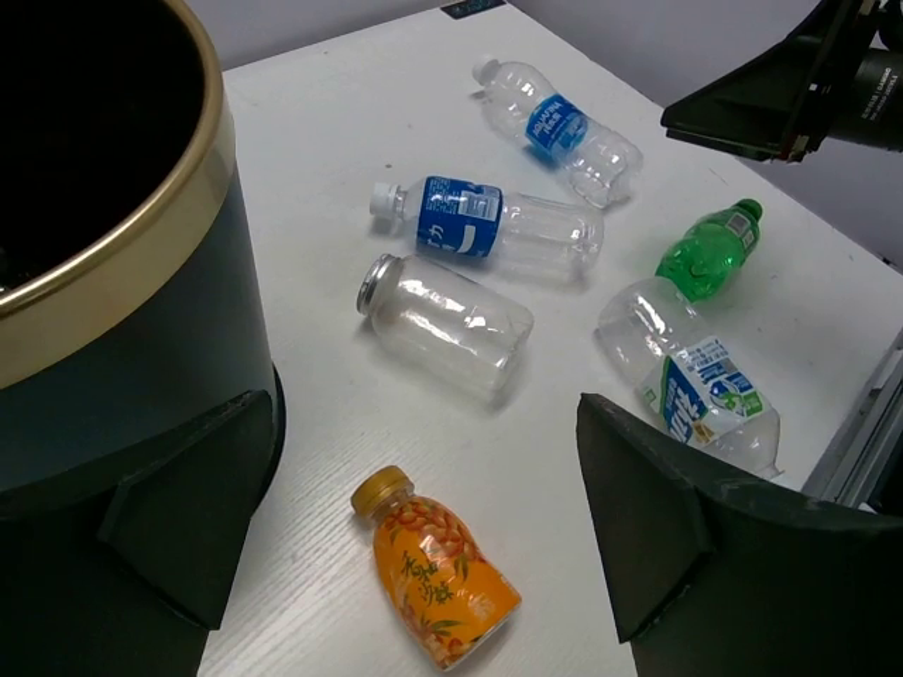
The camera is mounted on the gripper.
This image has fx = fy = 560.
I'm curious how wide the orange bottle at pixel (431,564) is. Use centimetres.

6.3 centimetres

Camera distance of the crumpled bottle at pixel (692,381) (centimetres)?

41.7 centimetres

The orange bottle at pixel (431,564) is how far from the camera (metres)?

0.315 metres

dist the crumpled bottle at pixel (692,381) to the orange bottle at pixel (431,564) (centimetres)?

24.1 centimetres

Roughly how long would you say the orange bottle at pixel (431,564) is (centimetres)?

11.6 centimetres

